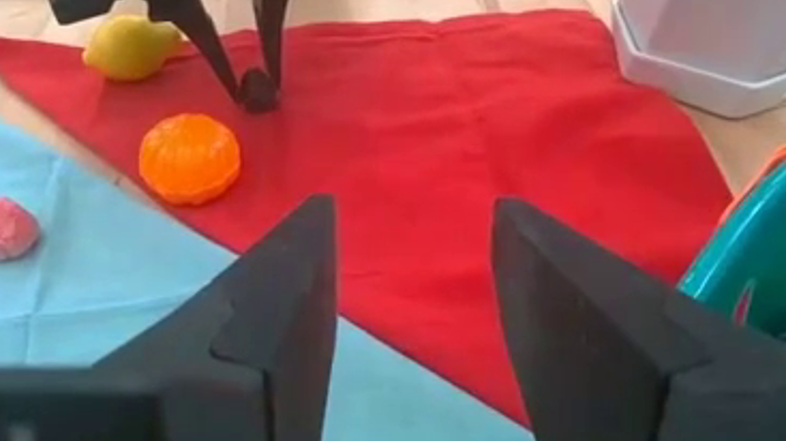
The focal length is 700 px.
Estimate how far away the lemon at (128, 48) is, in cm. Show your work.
Physical size ≈ 5.4 cm
Endpoints: (87, 36), (167, 60)
Size in pixels = √((167 − 87)² + (60 − 36)²) = 84 px
Depth = focal length × physical size / size in pixels = 700 × 5.4 / 84 = 45.0 cm
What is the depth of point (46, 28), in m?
0.534
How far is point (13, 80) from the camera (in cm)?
46.9
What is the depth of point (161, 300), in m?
0.321
